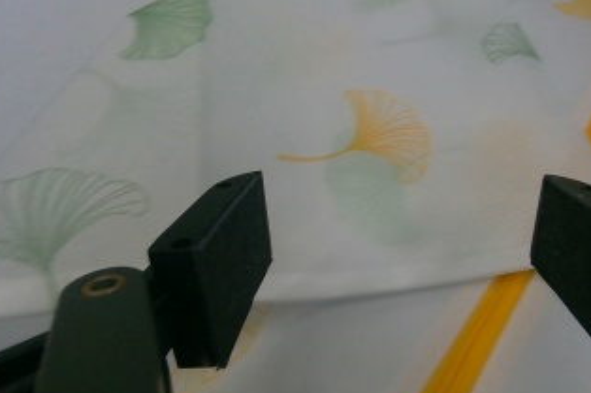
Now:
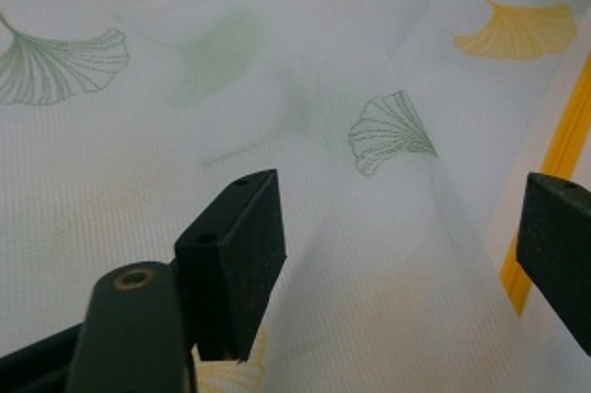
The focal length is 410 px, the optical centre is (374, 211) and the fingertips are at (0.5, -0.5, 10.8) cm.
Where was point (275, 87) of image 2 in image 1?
[429, 9]
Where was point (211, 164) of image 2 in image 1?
[386, 45]
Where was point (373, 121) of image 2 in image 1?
[500, 35]
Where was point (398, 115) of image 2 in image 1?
[516, 35]
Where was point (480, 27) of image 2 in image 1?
out of view
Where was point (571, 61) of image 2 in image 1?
out of view
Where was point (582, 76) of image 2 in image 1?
out of view
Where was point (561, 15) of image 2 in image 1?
out of view
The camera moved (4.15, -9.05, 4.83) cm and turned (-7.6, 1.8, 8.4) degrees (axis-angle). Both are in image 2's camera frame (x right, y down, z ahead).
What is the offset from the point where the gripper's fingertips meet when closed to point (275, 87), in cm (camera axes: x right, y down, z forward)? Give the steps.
Match in image 1: (429, 9)
Lens distortion: small
With the camera's turn undone = (429, 9) rotated by (7.6, -1.8, -8.4) degrees = (383, -69)
Parallax in y = -69 - 87 = -156 px
Pixels from centre = -69 - 211 = -280 px
Depth = (focal length × move down - pixels from centre × move ahead) / parallax = (410 × (-9.05) - (-280) × 4.83) / (-156) = (-3710.5 - (-1352.4)) / (-156) = -2358.1 / (-156) = 15.1 cm
Right of the camera = (x - centre x) × depth / focal length = (275 - 374) × 15.1 / 410 = -3.6 cm
Down from the camera = (y - centre y) × depth / focal length = (87 - 211) × 15.1 / 410 = -4.6 cm
Offset = (right, down, depth) - fingertips = (-3.6, -4.6, 15.1) - (0.5, -0.5, 10.8) = (-4.1, -4.1, 4.3) cm
Would the fingertips close on that exact spot? no
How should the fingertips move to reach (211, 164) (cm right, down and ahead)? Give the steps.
Match in image 1: (386, 45)
Lens distortion: small
With the camera's turn undone = (386, 45) rotated by (7.6, -1.8, -8.4) degrees = (343, -21)
Parallax in y = -21 - 164 = -185 px
Pixels from centre = -21 - 211 = -232 px
Depth = (focal length × move down - pixels from centre × move ahead) / parallax = (410 × (-9.05) - (-232) × 4.83) / (-185) = (-3710.5 - (-1120.56)) / (-185) = -2589.94 / (-185) = 14.0 cm
Right of the camera = (x - centre x) × depth / focal length = (211 - 374) × 14.0 / 410 = -5.6 cm
Down from the camera = (y - centre y) × depth / focal length = (164 - 211) × 14.0 / 410 = -1.6 cm
Offset = (right, down, depth) - fingertips = (-5.6, -1.6, 14.0) - (0.5, -0.5, 10.8) = (-6.1, -1.1, 3.2) cm
Would the fingertips close on that exact spot? no
